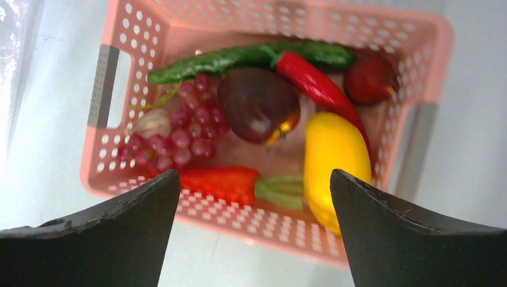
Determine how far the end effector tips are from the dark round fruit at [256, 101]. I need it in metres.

0.103 metres

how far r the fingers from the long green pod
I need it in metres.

0.165 metres

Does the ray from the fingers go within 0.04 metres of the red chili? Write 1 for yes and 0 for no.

0

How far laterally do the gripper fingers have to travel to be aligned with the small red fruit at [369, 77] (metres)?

Right 0.104 metres

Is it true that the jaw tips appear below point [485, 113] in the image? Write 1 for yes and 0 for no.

1

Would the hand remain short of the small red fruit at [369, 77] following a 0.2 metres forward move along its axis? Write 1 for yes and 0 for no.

0

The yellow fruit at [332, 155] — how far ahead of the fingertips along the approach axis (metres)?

0.057 metres

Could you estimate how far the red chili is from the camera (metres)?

0.249 metres

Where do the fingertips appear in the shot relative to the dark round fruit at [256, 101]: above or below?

Below

